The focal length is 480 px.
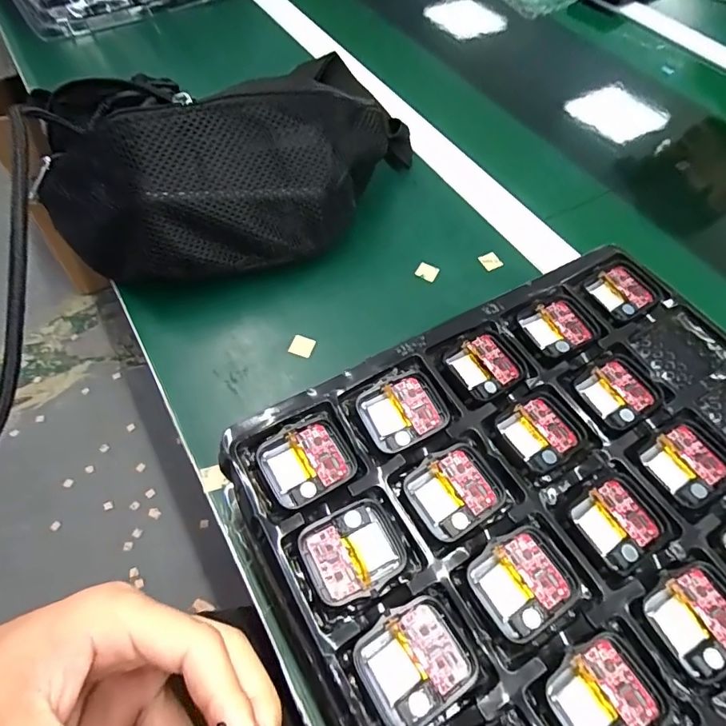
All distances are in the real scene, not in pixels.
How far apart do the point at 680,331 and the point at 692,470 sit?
98mm

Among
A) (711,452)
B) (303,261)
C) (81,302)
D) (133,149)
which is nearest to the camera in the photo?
(711,452)

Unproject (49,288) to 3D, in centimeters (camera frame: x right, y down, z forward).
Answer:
(-76.8, -18.3, 118.3)

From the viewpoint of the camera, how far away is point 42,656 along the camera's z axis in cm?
17.3

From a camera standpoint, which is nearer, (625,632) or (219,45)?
(625,632)

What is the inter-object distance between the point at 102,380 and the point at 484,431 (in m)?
1.078

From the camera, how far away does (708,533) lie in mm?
226

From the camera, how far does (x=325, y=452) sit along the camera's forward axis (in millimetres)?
239

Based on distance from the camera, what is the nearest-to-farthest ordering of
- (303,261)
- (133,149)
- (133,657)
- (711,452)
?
(133,657) < (711,452) < (133,149) < (303,261)

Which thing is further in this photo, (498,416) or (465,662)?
(498,416)

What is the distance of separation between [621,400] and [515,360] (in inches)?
2.41

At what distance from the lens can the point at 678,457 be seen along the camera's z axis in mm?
250

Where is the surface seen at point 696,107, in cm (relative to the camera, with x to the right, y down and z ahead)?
(74.4, -56.9, 107.8)

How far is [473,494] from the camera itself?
23.2 cm

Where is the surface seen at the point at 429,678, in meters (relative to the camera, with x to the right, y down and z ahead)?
(0.026, 0.123, 0.189)

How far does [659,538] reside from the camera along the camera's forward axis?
0.226m

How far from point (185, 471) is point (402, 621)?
2.934 feet

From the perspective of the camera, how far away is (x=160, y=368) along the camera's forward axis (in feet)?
1.116

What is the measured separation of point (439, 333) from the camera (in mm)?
277

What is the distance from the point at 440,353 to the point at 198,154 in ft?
0.652

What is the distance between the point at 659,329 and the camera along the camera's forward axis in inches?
11.89

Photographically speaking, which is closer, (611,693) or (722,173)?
(611,693)

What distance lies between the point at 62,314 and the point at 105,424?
34.6 centimetres
